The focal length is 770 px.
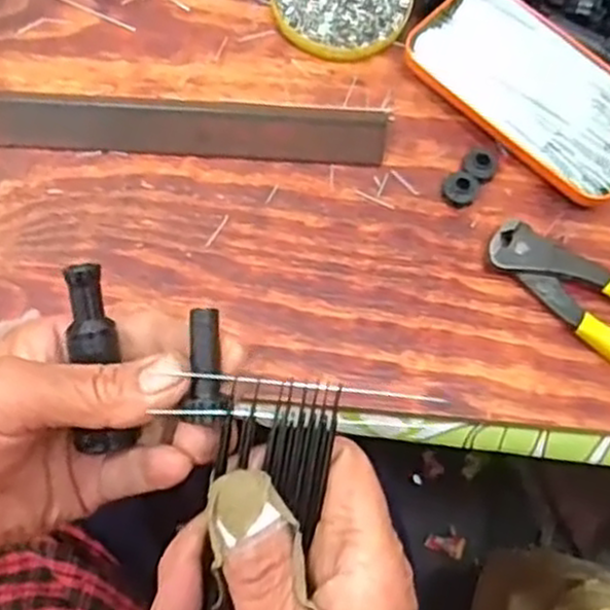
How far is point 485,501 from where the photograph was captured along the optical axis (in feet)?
3.69

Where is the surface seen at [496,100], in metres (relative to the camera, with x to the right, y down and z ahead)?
(0.109, -0.116, 0.439)

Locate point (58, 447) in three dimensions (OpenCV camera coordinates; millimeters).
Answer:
(-92, 53, 287)

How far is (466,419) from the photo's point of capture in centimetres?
39.8

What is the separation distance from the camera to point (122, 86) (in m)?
0.44

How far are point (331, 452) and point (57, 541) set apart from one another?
30.9 cm

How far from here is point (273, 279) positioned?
40.9 centimetres

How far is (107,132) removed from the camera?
41.4 centimetres

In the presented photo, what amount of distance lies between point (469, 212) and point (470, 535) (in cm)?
80.7

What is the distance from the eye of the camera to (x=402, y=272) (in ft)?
1.36

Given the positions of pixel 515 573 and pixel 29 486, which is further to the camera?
pixel 515 573

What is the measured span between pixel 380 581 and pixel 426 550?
0.92 m

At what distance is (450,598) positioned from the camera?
1.09m

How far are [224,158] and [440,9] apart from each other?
6.13 inches

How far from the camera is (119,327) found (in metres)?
0.28

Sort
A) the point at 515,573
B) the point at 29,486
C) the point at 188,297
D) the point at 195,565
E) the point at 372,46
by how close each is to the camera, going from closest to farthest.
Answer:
the point at 195,565 < the point at 29,486 < the point at 188,297 < the point at 372,46 < the point at 515,573

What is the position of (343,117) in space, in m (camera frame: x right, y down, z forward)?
(0.021, -0.103, 0.422)

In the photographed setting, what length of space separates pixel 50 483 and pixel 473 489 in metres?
0.93

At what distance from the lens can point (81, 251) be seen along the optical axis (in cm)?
40.4

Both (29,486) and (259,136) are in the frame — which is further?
(259,136)

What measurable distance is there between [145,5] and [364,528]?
0.35 meters

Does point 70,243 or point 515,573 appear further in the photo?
point 515,573

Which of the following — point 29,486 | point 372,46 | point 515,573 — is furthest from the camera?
point 515,573
